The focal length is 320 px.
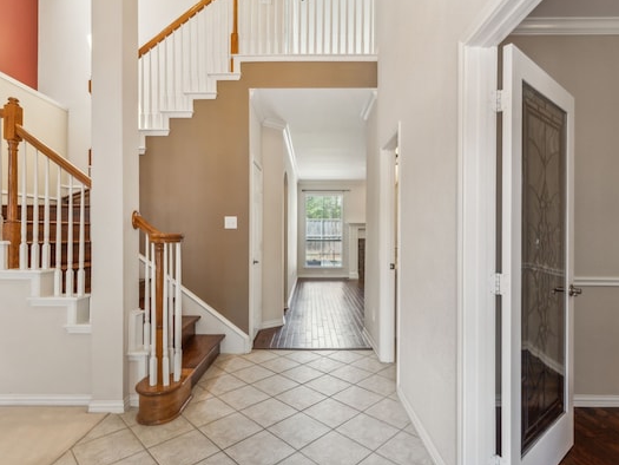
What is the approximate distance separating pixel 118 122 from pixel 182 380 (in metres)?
1.84

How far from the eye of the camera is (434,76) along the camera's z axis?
1.71 m

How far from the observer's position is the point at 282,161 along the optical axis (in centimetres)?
432

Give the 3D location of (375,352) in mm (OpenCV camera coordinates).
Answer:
(676, 1226, 3233)

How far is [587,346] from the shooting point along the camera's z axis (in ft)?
7.33

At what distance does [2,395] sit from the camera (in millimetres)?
2227

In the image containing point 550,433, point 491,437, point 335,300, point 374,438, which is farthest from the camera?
point 335,300

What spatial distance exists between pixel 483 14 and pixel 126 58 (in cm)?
222

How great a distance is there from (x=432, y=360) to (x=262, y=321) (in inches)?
107

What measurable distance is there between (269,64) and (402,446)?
11.5 ft

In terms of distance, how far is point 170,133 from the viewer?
3387mm

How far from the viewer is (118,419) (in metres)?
2.08

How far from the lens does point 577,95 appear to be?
2258mm

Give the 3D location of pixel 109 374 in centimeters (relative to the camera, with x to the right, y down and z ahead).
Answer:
(-137, 97, 217)

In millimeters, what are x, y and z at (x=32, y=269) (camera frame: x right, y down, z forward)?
(-1939, 262, 2240)

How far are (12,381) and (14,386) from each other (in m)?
0.04

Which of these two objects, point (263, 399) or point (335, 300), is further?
point (335, 300)

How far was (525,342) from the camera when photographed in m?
1.48

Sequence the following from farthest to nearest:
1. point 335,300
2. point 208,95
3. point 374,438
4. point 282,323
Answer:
point 335,300, point 282,323, point 208,95, point 374,438

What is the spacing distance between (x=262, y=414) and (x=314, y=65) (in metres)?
3.25

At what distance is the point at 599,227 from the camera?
2256mm

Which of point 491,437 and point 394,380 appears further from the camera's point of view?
point 394,380
